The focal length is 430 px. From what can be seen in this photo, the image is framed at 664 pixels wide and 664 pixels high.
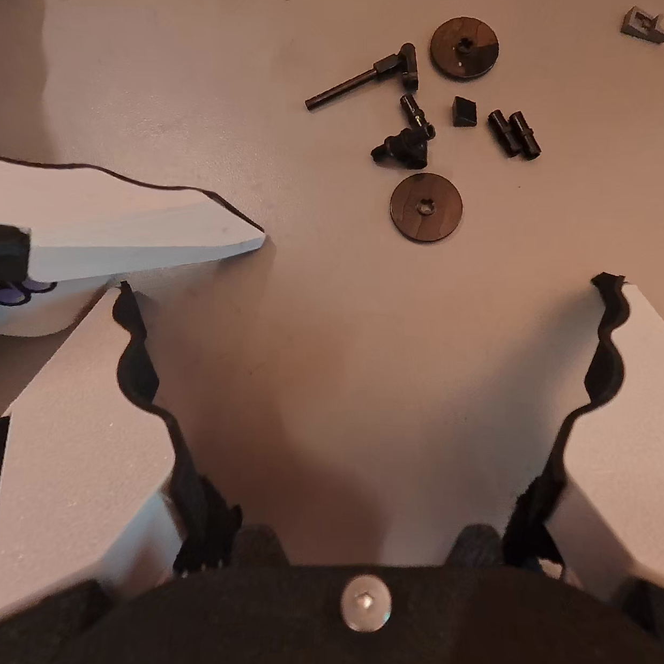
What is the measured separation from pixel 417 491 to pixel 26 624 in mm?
99

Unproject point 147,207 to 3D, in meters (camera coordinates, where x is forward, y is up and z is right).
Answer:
(0.110, 0.031, -0.045)

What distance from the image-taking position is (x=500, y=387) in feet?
0.44

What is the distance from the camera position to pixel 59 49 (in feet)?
0.52

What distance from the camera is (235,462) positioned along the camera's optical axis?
140 millimetres

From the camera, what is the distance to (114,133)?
0.15 m

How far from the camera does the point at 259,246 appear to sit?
14.5 centimetres

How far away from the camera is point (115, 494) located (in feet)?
0.23

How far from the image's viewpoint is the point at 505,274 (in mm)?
136

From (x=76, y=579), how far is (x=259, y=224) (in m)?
0.11

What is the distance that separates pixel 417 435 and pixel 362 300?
0.05 m

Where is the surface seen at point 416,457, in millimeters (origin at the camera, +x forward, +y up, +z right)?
(134, -38, 27)

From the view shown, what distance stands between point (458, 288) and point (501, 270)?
16mm

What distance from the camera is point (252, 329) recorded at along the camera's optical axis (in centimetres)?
14.3

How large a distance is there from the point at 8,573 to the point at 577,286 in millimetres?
148

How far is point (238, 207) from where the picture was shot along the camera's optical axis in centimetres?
14.8

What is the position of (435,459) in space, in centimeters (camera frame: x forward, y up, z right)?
(13.3, -3.9, 3.3)
